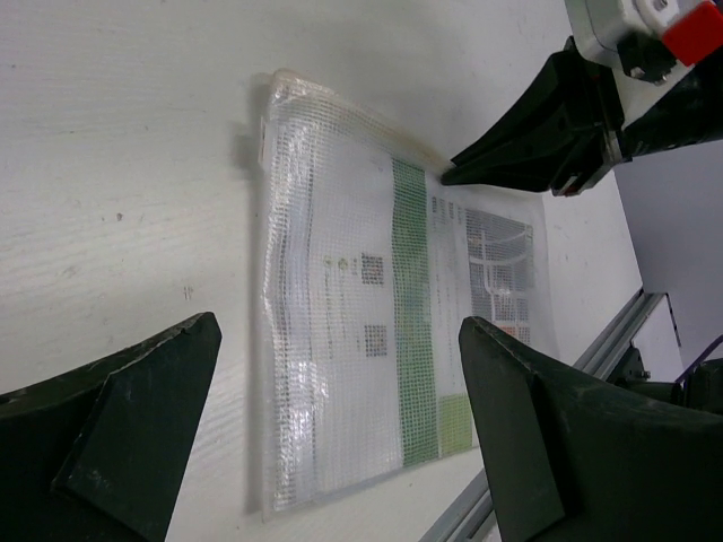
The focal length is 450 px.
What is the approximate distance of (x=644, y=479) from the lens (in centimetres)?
5.6

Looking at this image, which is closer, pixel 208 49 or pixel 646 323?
pixel 208 49

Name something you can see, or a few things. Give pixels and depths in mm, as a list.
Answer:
- bare white desk (114, 169): 196 mm
- whole pouch (329, 226): 270 mm

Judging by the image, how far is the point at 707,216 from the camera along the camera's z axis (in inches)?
25.13

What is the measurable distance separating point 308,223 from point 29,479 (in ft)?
0.671

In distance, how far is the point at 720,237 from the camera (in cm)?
63.7

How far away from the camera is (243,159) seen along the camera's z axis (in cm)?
23.8

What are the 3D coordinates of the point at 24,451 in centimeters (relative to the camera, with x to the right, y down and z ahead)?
(-4.9, 2.6, 6.5)

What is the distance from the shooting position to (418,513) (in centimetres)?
29.2

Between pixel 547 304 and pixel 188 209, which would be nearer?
pixel 188 209

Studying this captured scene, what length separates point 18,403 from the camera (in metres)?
0.076

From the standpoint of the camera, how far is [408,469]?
0.290 meters

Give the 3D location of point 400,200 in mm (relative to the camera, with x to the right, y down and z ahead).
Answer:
(34, -53, 316)

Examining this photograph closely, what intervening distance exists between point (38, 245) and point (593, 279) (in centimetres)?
55.3

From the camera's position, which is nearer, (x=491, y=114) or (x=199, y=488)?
(x=199, y=488)

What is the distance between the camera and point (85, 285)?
0.598ft

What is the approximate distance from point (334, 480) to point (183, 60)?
0.240 metres

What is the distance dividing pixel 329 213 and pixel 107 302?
0.433 ft
